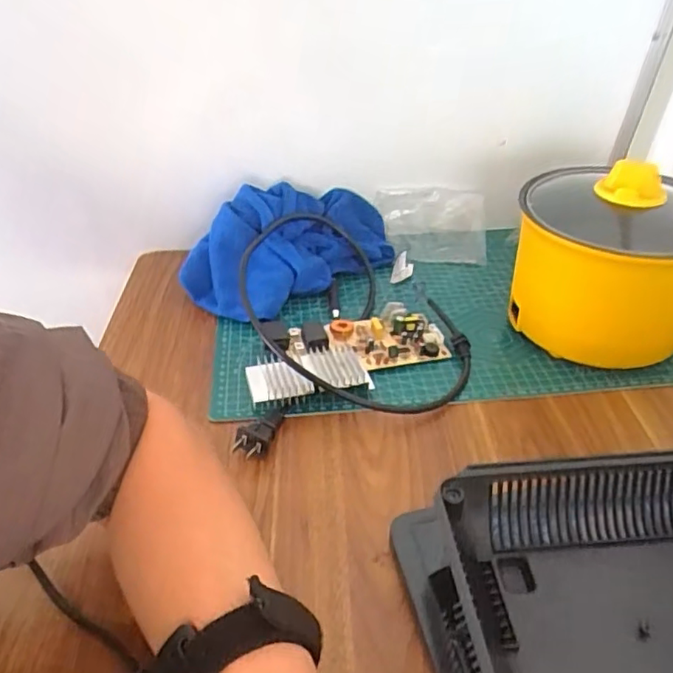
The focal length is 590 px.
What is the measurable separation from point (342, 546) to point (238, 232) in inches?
13.79

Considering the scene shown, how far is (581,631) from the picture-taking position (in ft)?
1.03

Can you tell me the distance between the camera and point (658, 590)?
0.33 metres

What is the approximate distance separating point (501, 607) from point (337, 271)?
0.40m

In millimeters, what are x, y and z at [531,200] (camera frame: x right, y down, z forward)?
(180, -125, 540)

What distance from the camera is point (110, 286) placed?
2.477 ft

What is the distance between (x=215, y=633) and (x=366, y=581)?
13.7cm

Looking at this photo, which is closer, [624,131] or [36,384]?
[36,384]

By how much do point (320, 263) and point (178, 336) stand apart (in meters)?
0.17

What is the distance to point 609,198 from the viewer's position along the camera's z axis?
19.30 inches

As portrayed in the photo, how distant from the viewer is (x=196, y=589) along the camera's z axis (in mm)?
266

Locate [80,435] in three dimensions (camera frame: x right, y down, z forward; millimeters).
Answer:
(-120, 46, 274)

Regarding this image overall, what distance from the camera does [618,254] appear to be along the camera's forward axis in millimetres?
448

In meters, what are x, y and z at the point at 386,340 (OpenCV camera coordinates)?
(0.046, 0.004, 0.545)

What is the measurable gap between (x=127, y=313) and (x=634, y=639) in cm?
52.3

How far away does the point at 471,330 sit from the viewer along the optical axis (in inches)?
22.70

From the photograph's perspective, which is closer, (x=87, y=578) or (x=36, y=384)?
(x=36, y=384)

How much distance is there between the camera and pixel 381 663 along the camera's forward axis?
0.33 meters

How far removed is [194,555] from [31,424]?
0.09 m

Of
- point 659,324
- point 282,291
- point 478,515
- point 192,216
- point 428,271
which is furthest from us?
point 192,216

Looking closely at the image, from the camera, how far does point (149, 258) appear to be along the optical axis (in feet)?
2.34

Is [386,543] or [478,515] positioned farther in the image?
[386,543]

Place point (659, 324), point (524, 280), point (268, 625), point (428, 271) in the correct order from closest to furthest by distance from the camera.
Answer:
1. point (268, 625)
2. point (659, 324)
3. point (524, 280)
4. point (428, 271)
